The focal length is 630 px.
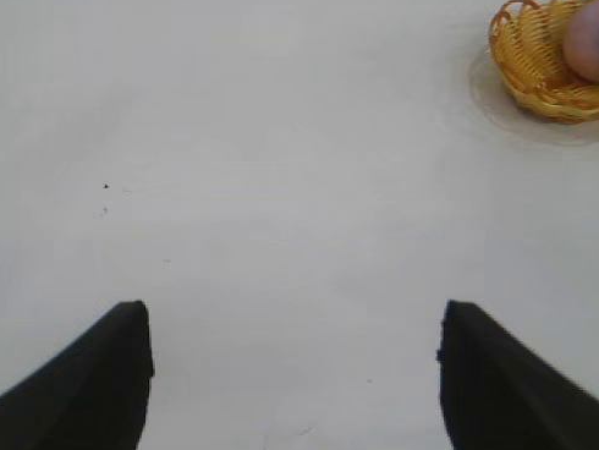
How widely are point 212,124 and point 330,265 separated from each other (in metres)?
0.14

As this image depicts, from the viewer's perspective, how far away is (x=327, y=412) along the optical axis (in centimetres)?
34.3

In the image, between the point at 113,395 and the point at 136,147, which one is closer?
the point at 113,395

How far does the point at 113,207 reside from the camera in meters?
0.41

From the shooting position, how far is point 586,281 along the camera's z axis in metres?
0.39

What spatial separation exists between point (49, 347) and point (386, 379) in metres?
0.19

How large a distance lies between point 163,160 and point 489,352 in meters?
0.36

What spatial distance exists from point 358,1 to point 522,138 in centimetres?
18.7

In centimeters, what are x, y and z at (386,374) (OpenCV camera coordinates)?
(4.8, 8.3, 35.5)

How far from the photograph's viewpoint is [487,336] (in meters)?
0.10

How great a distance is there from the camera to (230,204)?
415mm

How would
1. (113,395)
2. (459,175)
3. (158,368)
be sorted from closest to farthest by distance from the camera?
(113,395)
(158,368)
(459,175)

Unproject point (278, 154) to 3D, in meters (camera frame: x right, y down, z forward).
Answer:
(-0.015, -0.049, 0.439)

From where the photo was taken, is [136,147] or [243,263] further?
[136,147]

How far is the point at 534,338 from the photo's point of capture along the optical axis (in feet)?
1.21

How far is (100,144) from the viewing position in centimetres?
43.9

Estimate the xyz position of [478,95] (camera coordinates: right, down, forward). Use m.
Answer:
(0.135, -0.097, 0.474)

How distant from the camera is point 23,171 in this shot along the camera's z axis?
0.42m

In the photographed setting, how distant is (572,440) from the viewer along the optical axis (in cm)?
7.7

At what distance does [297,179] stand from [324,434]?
168 millimetres

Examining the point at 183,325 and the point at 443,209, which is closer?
the point at 183,325

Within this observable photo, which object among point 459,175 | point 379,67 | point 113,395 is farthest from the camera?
point 379,67

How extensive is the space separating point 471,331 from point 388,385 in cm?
25.5
